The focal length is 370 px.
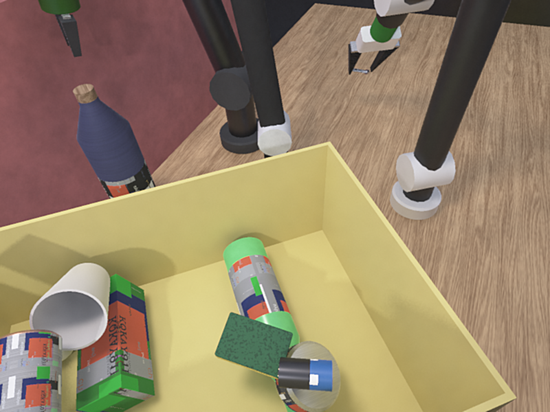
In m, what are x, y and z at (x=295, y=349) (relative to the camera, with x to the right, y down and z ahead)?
(0.027, 0.188, 0.478)

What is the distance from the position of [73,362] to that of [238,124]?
58.6cm

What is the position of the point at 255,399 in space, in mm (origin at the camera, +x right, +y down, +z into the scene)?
(-29, 284, 538)

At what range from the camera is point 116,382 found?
480mm

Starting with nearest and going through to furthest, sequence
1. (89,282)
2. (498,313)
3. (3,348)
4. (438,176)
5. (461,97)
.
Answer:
(3,348), (89,282), (461,97), (498,313), (438,176)

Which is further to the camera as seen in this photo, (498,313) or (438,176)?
(438,176)

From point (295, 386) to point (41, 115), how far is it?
0.925 m

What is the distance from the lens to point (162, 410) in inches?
21.03

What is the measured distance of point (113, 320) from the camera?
1.772ft

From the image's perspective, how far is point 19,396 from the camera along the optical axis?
377mm

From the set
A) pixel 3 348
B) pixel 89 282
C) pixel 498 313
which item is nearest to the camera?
pixel 3 348

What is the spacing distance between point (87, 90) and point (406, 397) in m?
0.657

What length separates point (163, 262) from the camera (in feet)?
2.143

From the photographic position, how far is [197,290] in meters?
0.666

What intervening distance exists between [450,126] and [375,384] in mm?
420

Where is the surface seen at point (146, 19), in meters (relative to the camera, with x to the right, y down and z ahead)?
(-0.411, -0.598, 1.175)

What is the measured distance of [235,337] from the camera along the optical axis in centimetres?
46.1

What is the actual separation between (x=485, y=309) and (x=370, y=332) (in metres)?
0.201

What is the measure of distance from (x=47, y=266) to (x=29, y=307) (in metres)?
0.113

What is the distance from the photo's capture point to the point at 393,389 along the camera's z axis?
1.760ft

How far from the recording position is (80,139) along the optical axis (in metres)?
0.594
